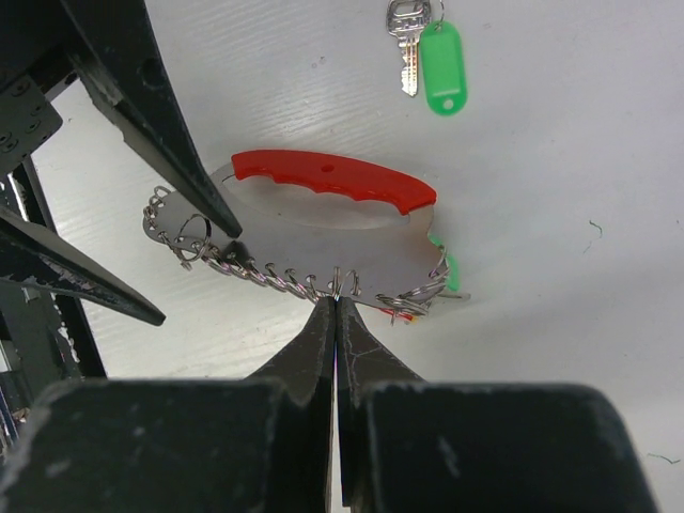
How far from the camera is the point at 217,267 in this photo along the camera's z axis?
0.187m

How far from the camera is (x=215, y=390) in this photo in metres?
0.034

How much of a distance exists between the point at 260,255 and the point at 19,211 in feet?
0.605

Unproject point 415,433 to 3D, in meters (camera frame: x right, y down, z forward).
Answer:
(0.006, 0.014, 0.032)

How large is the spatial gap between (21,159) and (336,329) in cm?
13.7

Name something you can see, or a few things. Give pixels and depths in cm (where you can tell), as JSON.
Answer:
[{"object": "keyring", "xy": [444, 70]}, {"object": "key", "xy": [406, 48], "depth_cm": 22.5}]

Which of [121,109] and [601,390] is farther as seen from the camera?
[601,390]

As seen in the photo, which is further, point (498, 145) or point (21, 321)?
point (21, 321)

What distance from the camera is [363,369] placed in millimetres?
84

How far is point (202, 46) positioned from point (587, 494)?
26.9cm

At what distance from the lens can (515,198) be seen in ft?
0.744

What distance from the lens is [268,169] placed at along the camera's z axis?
0.223 meters

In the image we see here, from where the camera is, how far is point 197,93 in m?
0.241

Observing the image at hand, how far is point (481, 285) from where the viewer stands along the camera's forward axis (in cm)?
23.2

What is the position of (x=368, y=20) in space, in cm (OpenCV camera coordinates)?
(1.4, -13.0, 22.8)

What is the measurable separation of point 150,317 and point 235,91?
14.2 cm

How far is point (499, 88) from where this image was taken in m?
0.223

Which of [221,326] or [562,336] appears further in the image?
[221,326]
